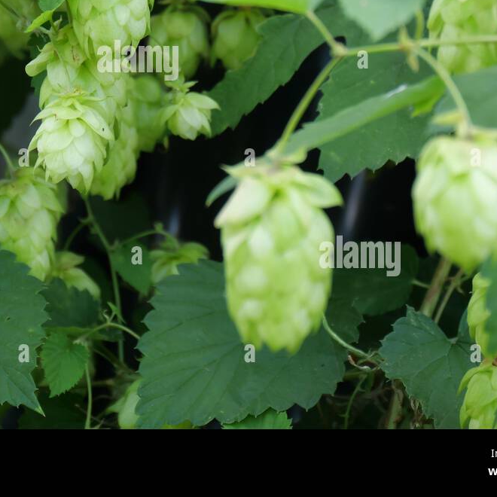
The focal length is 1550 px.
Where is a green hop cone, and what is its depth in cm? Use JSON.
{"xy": [277, 253], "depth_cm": 34.2}
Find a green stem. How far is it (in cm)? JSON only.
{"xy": [305, 103], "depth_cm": 34.0}
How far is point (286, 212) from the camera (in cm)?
34.2
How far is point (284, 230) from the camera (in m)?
0.342
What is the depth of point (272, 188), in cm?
34.4
